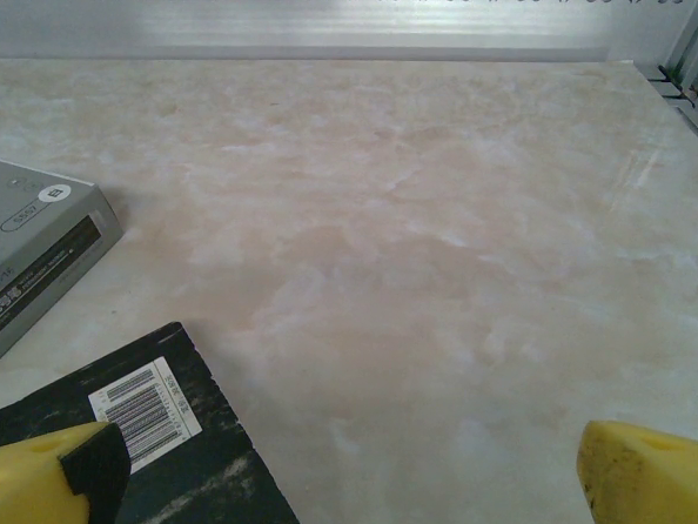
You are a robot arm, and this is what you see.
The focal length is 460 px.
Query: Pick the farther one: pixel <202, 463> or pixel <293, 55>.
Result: pixel <293, 55>
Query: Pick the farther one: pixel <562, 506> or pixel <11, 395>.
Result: pixel <11, 395>
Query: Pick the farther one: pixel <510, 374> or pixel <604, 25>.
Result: pixel <604, 25>
